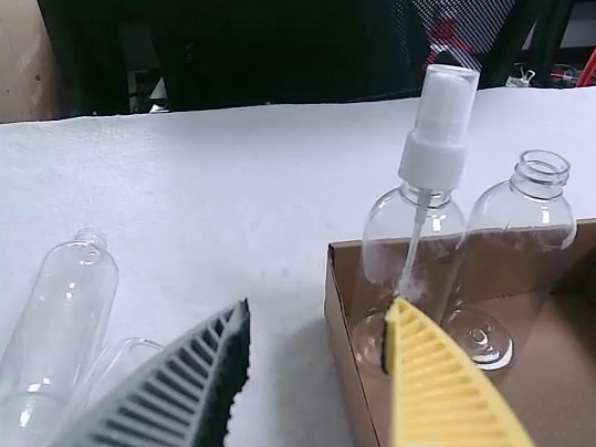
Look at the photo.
Prompt: The spot at [463, 55] or the spot at [463, 118]: which one is nearer the camera?
Response: The spot at [463, 118].

Prompt: Of the spot at [330, 390] and the spot at [338, 110], which is a longer way from the camera?
Response: The spot at [338, 110].

Prompt: Does the spot at [54, 191] lie beyond 600 millimetres of the camera?
Response: Nope.

Prompt: For this image, determine the depth of the spot at [98, 47]. No need to be exact. Don't use digits.
Response: One thousand five hundred seventy-seven millimetres.

Prompt: Depth estimate for the spot at [443, 287], please. No need to be exact. Don't use digits.
Response: Two hundred twenty-six millimetres.

